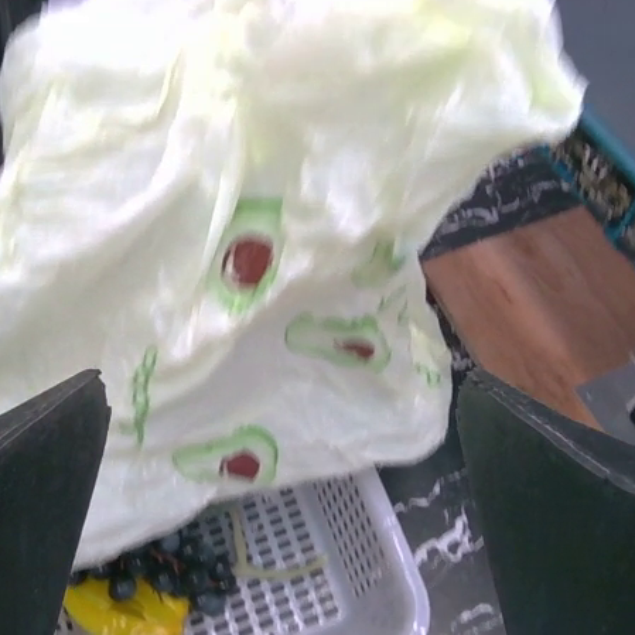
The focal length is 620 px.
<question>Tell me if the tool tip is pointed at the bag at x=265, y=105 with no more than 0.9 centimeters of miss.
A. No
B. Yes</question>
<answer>A</answer>
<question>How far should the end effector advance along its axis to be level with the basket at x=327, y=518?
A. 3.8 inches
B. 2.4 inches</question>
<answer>A</answer>
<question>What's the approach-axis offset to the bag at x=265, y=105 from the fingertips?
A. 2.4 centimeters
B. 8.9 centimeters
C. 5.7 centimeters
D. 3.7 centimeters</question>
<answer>B</answer>
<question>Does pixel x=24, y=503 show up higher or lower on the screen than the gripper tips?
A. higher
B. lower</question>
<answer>B</answer>
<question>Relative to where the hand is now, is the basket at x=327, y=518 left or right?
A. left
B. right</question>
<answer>B</answer>
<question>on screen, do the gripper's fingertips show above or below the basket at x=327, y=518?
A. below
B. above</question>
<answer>B</answer>
